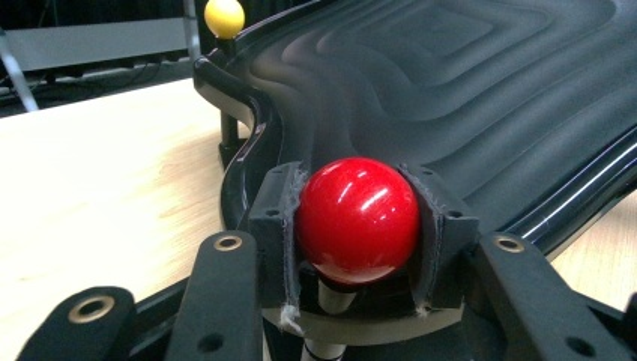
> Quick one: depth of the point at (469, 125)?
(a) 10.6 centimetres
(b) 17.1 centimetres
(b) 17.1 centimetres
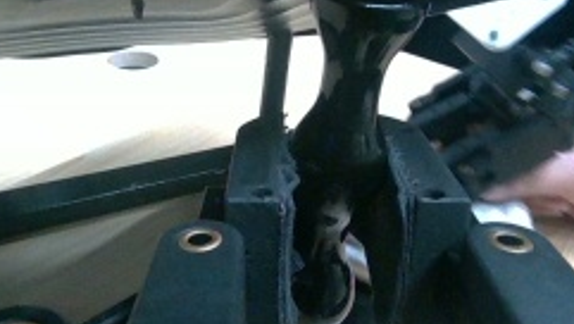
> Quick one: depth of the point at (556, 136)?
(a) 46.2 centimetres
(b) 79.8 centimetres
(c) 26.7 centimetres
(c) 26.7 centimetres
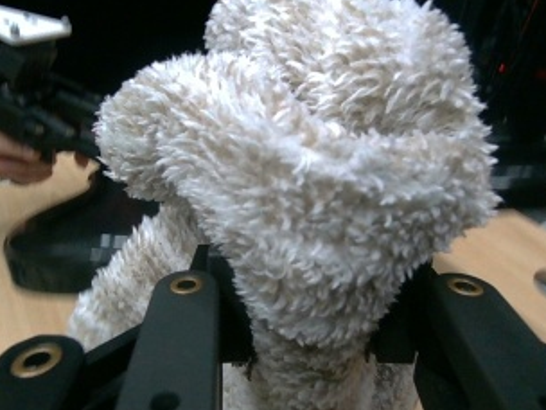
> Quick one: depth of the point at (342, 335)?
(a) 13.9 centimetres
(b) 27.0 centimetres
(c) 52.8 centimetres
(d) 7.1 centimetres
(d) 7.1 centimetres
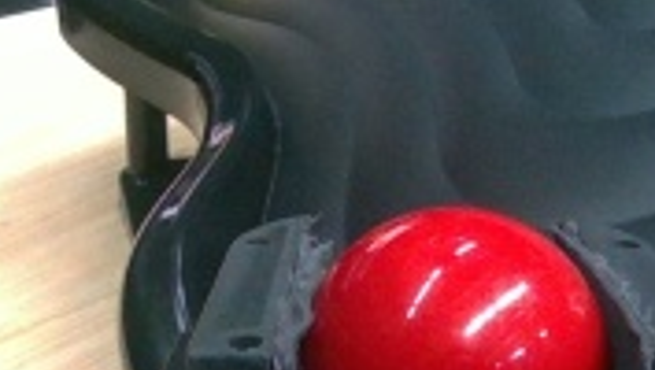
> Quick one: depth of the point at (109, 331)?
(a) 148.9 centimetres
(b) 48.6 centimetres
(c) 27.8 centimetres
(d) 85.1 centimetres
(c) 27.8 centimetres
